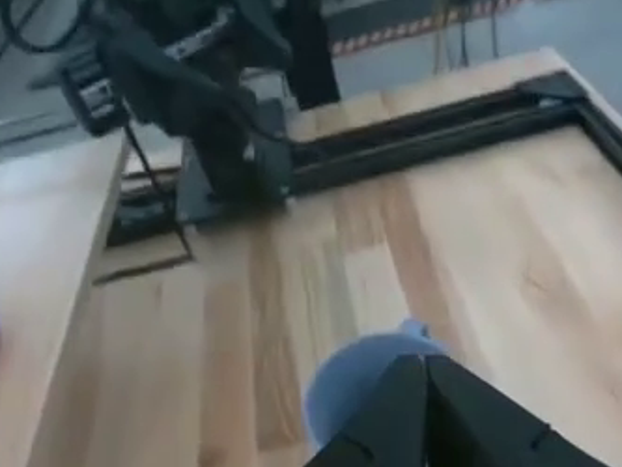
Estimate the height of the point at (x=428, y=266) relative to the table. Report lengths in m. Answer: 0.000
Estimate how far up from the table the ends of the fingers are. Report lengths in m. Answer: 0.280
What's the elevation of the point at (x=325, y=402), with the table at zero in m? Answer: 0.088
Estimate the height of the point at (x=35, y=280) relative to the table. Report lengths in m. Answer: 0.149
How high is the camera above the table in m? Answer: 0.370
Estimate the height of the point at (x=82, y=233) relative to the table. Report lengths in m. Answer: 0.148
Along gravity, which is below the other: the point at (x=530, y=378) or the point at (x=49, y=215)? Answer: point at (x=530, y=378)
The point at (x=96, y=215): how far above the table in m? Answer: 0.147
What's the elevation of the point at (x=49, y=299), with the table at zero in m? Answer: 0.148
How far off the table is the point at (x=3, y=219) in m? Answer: 0.148
